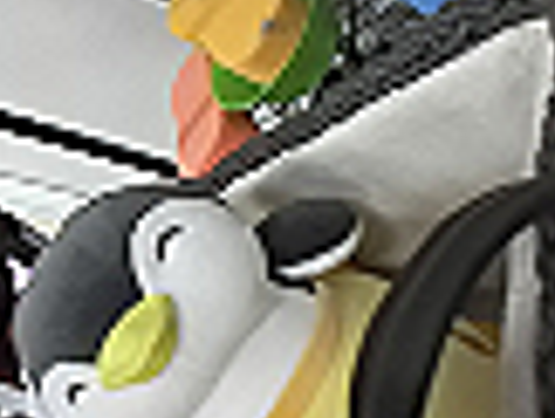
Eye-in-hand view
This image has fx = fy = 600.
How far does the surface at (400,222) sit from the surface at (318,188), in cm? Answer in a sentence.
distance from the surface at (318,188) to the surface at (400,222) is roughly 4.8 cm
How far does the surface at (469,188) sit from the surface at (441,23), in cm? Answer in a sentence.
distance from the surface at (441,23) to the surface at (469,188) is roughly 9.0 cm
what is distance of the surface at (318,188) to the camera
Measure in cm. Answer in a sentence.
The camera sees the surface at (318,188) at a depth of 30.6 cm.
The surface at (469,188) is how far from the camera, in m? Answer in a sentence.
The surface at (469,188) sits 0.284 m from the camera.
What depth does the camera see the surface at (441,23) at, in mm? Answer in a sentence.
The surface at (441,23) appears at a camera distance of 221 mm.
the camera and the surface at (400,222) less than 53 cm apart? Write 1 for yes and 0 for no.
1
